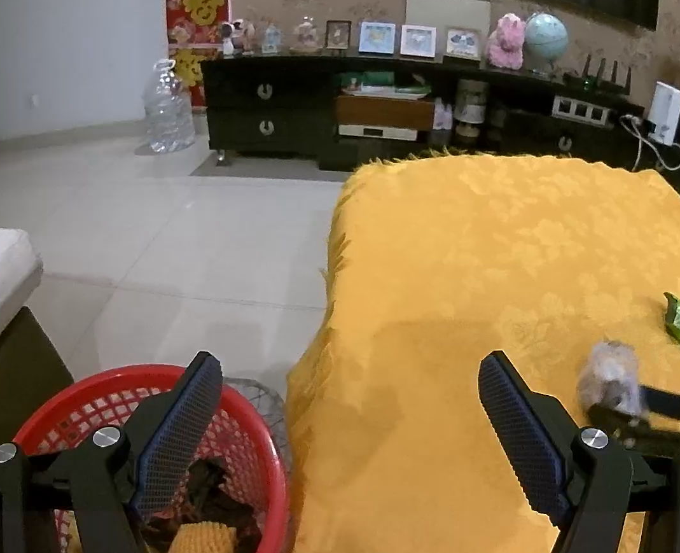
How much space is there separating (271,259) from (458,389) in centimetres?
82.6

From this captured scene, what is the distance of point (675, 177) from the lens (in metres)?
1.158

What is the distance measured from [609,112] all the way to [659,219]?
971mm

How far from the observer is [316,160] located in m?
1.524

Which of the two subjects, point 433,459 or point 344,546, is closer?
point 344,546

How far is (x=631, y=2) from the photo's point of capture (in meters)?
1.066

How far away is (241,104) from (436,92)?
2.489ft

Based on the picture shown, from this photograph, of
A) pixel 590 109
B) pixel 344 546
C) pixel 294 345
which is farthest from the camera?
pixel 590 109

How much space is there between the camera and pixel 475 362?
0.930ft

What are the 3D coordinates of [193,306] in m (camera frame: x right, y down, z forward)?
(-0.349, 0.073, 0.892)

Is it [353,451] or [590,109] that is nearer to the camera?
[353,451]

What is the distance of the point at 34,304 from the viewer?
87.3cm

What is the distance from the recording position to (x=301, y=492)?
8.16 inches

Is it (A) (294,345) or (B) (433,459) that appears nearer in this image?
(B) (433,459)

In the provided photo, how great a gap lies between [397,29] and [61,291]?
1400 millimetres

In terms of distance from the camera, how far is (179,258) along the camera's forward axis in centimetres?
104.1

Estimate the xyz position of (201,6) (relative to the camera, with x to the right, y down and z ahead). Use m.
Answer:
(-0.655, -1.241, 1.429)

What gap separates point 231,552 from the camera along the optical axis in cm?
21.4

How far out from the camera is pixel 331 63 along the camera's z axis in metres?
1.223

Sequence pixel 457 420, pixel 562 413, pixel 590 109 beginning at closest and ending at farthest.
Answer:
pixel 562 413
pixel 457 420
pixel 590 109

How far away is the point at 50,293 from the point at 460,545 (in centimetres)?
116.7

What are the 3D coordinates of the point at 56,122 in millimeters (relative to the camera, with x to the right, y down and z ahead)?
(-1812, -949, 1886)

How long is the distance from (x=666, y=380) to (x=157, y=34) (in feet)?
7.204
